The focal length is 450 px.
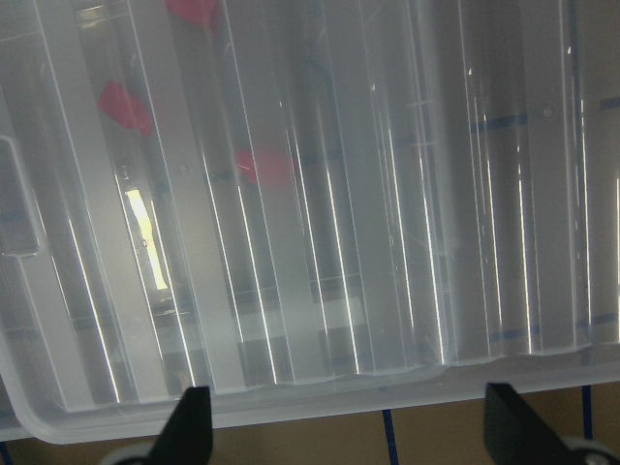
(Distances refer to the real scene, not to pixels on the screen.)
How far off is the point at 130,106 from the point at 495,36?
0.247 m

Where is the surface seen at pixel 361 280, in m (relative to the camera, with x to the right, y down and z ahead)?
(0.034, 0.037, 0.328)

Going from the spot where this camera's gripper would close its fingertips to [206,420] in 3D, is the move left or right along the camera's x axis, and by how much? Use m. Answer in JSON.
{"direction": "left", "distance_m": 0.045}

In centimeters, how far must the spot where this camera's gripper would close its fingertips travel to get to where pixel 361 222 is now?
17.4

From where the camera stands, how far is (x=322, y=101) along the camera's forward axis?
11.94 inches

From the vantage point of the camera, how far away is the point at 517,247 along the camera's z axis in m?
0.316

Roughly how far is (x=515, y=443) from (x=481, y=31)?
0.837ft

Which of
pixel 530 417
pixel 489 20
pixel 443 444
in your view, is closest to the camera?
pixel 530 417

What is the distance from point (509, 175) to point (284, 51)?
6.83 inches

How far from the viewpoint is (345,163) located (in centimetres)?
31.1

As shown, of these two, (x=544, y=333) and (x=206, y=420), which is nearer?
(x=206, y=420)

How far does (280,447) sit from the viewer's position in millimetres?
547

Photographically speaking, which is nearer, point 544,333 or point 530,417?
point 530,417

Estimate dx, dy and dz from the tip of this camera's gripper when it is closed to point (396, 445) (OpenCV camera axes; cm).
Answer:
(8.8, 20.3, 38.6)

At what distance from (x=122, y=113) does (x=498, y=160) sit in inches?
10.21

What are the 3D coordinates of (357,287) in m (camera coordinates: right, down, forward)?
(0.031, 0.043, 0.329)

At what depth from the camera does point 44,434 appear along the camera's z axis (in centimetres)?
34.7

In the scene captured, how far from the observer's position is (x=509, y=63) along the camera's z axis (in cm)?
29.2

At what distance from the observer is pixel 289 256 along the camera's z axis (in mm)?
326

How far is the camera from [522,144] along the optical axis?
11.87 inches

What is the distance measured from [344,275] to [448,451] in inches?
13.85

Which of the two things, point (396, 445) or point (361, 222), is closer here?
point (361, 222)

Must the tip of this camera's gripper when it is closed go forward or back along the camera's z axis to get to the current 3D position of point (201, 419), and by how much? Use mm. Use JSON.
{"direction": "back", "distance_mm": 27}

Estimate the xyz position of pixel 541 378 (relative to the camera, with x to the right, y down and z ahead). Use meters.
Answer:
(0.160, 0.106, 0.317)

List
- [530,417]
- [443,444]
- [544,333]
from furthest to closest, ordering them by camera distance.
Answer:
[443,444] > [544,333] > [530,417]

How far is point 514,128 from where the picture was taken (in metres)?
0.299
